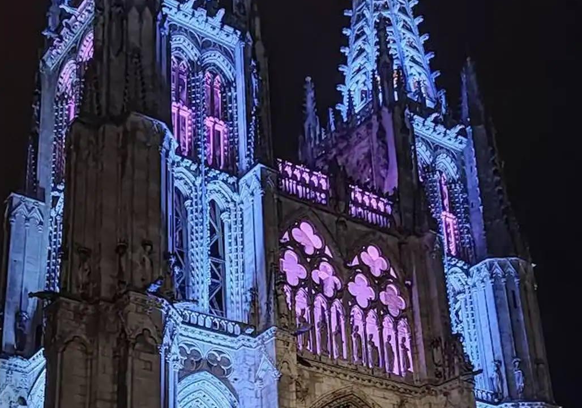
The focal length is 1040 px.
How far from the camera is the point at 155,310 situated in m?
28.1

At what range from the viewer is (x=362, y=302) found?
35.9 m

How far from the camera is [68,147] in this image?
31.6 meters

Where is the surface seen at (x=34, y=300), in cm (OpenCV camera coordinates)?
(-842, 317, 3413)

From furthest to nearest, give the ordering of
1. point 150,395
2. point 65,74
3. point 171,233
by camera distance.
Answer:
point 65,74
point 171,233
point 150,395

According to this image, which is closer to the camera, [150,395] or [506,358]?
[150,395]

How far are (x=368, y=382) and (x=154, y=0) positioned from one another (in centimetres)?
1440

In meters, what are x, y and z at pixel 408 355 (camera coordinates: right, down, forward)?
(4.04, 5.21, 35.96)

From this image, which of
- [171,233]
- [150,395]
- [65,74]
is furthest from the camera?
[65,74]

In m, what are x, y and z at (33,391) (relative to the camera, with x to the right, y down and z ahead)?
(-7.95, 5.78, 32.07)

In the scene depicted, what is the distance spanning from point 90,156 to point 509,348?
17.5m

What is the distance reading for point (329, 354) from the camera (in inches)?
1326

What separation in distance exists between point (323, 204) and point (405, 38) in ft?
48.1

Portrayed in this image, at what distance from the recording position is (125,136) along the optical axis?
31.0m

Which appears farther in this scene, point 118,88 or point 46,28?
point 46,28

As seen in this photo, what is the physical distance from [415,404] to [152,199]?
11.5 meters

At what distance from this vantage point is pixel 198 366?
100.0 ft

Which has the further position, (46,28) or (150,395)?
(46,28)

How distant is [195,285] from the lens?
32579 mm

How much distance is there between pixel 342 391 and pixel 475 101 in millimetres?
17541

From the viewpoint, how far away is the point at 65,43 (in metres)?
38.6

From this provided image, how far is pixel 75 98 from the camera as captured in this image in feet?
122

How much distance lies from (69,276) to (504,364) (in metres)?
17.7
